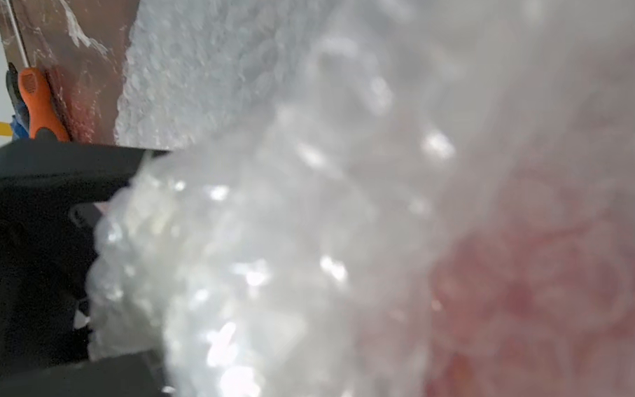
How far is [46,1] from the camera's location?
368 mm

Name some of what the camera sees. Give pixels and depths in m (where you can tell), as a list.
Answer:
- red mug (520, 328)
- orange-handled screwdriver (36, 101): 0.401 m

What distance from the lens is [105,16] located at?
0.30 metres

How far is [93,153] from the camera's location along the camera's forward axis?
0.12m

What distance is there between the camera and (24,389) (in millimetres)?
73

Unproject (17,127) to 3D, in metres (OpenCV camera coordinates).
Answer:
(-0.291, -0.062, 0.455)

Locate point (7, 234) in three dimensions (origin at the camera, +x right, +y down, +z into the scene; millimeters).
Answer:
(-79, 9, 118)

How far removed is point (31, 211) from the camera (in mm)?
121

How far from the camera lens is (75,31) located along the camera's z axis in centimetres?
34.1

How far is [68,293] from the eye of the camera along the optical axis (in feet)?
0.45

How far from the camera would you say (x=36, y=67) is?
0.41 metres
